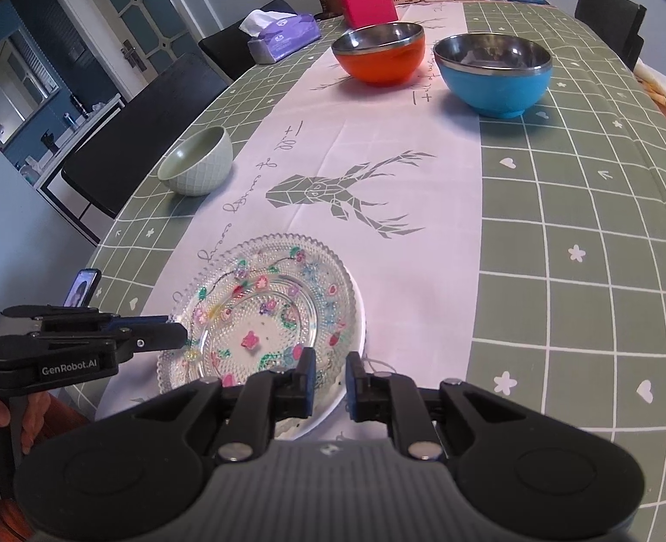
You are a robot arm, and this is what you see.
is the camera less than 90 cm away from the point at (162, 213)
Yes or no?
yes
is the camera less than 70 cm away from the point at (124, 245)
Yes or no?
yes
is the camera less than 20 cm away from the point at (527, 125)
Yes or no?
no
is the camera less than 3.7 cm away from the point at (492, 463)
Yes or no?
no
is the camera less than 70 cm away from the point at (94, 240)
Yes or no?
no
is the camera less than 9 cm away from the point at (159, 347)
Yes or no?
no
